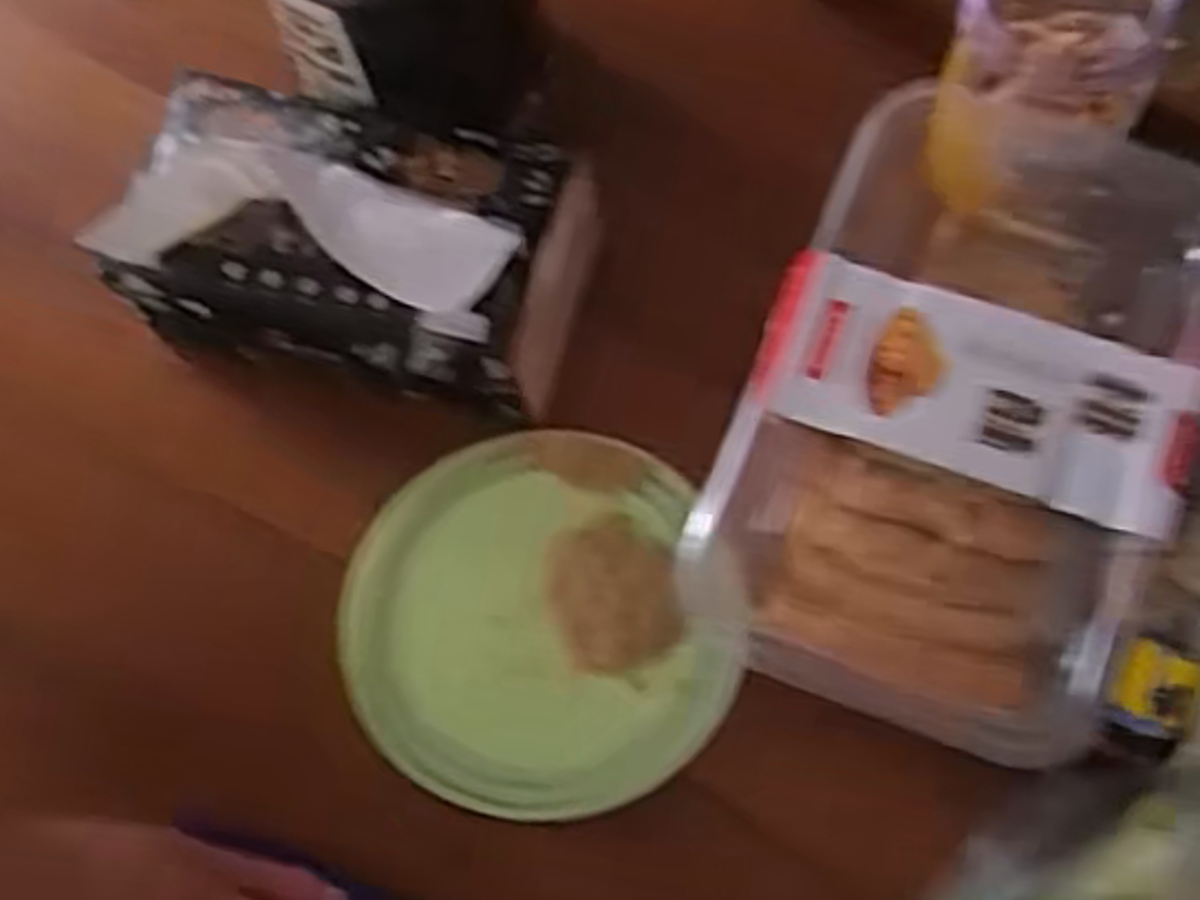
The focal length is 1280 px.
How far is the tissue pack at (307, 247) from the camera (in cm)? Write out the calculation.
Opposite edges: (87, 227), (570, 337)
Physical size ≈ 17.7 cm
Size in the image = √((570 − 87)² + (337 − 227)²) = 495 px
Distance from the camera = focal length × physical size / size in the image = 1280 × 17.7 / 495 = 45.8 cm
